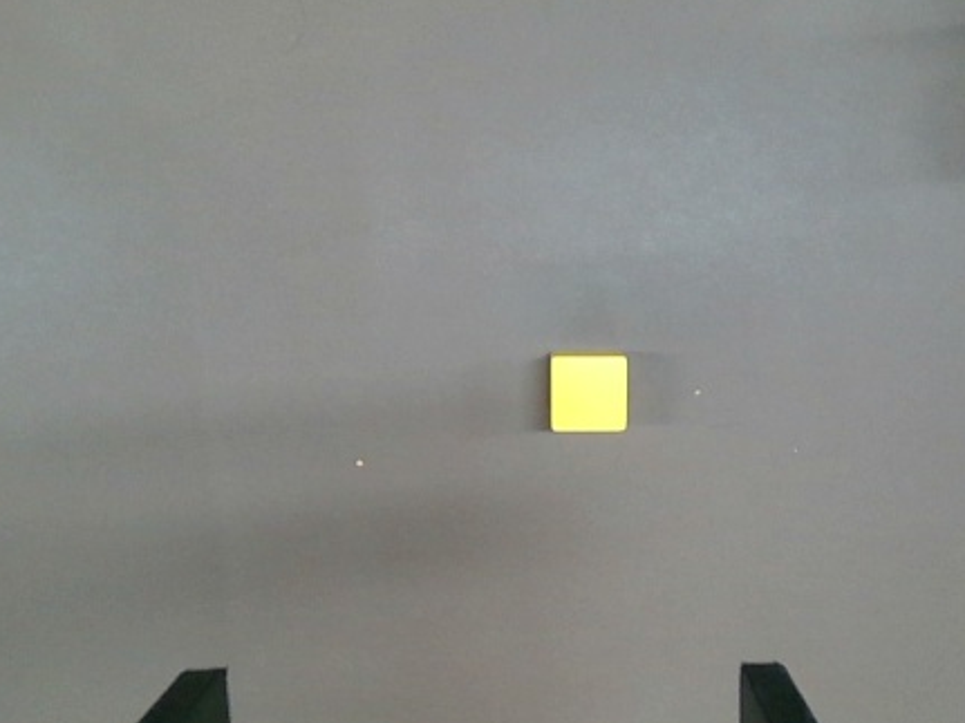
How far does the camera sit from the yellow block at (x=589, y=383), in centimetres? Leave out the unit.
58.2
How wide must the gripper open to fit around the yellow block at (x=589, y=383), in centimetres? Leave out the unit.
4.9
